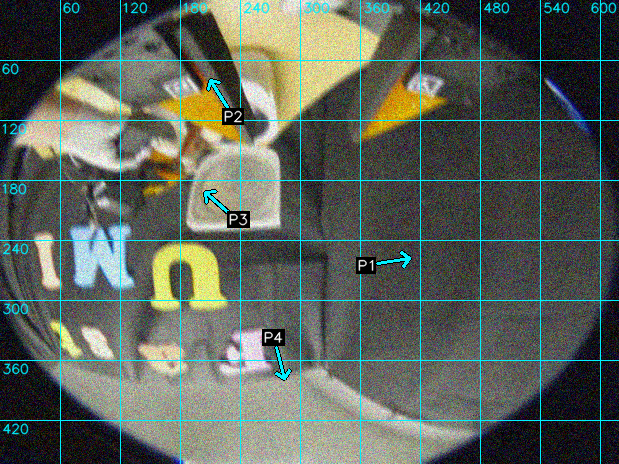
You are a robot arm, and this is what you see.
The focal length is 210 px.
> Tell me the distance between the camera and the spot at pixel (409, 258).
69.8 centimeters
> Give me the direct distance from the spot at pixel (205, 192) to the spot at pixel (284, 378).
335.0 centimeters
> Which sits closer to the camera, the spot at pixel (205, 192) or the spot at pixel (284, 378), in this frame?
the spot at pixel (205, 192)
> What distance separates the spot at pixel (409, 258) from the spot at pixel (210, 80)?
77.9 centimeters
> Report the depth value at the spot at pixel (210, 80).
6.0 centimeters
